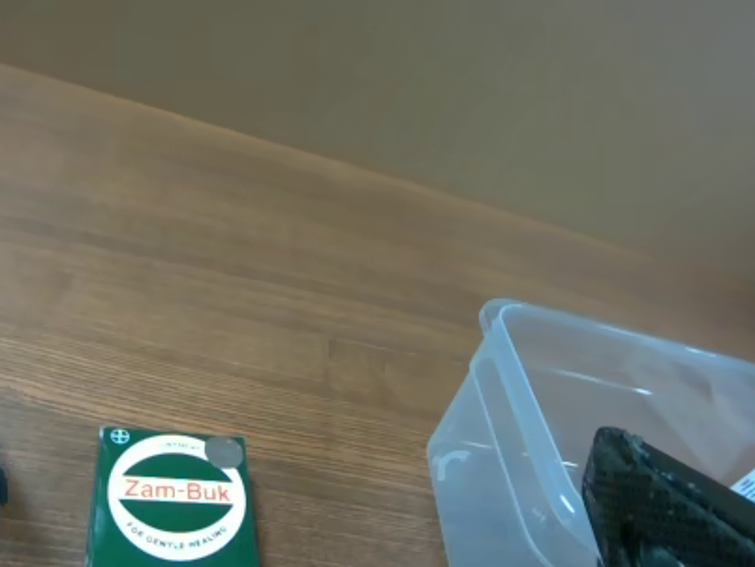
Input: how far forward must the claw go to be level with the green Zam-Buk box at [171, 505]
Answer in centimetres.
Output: 9.7
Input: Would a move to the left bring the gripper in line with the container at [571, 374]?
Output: no
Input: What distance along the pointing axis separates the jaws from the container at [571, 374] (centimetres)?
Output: 18.4
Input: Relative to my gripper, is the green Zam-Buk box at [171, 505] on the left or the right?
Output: left
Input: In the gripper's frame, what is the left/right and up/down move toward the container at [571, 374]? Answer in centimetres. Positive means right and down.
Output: [14.4, 13.0]
